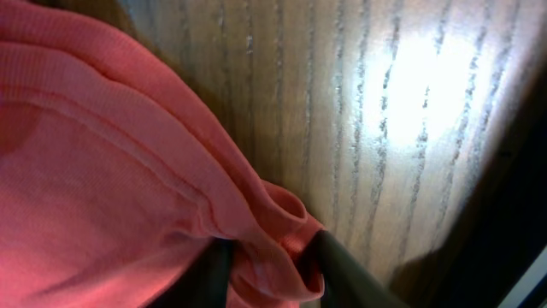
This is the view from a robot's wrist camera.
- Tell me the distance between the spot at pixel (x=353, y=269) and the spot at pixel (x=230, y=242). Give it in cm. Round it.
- 4 cm
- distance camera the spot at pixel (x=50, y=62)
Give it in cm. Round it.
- 6 cm
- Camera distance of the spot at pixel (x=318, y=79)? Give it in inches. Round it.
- 3 in
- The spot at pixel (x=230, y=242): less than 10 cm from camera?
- yes
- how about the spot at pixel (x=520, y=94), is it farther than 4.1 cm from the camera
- yes
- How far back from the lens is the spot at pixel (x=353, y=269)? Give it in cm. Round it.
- 7 cm
